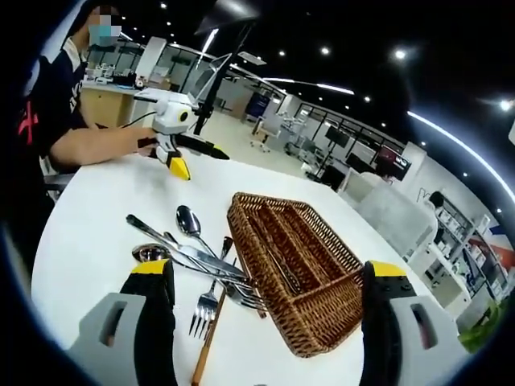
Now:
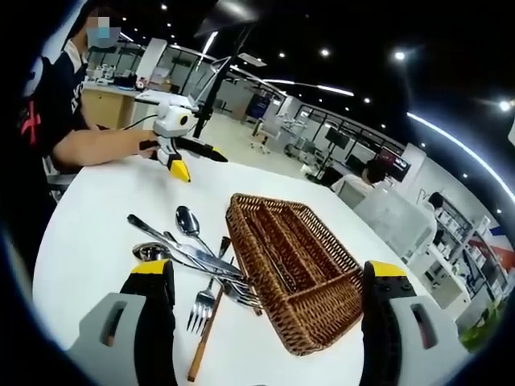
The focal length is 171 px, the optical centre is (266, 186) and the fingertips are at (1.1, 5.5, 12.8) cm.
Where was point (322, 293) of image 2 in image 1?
[326, 293]
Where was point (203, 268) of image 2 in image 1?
[205, 270]
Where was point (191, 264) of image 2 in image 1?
[192, 266]
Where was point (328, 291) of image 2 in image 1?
[332, 291]
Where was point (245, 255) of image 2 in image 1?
[248, 255]
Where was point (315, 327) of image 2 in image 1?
[319, 328]
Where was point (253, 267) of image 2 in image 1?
[256, 268]
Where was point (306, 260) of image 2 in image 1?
[310, 260]
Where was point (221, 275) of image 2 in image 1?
[224, 277]
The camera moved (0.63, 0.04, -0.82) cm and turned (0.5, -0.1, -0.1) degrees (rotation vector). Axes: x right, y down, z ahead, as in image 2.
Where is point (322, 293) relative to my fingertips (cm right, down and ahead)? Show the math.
Match in image 1: (326, 293)
Lens distortion: too large to triangulate
Estimated depth ≈ 27.8 cm
Right of the camera ≈ 11.1 cm
Down from the camera ≈ 21.2 cm
From the fingertips = (right, down, depth) - fingertips = (11.1, 21.2, 27.8) - (1.1, 5.5, 12.8) = (10.0, 15.7, 15.0) cm
Is that point where the fingertips would close? no
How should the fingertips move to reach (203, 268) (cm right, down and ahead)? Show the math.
Match in image 1: (205, 270)
Lens distortion: too large to triangulate
Estimated depth ≈ 23.2 cm
Right of the camera ≈ -10.0 cm
Down from the camera ≈ 12.9 cm
From the fingertips = (right, down, depth) - fingertips = (-10.0, 12.9, 23.2) - (1.1, 5.5, 12.8) = (-11.1, 7.4, 10.4) cm
Is that point where the fingertips would close? no
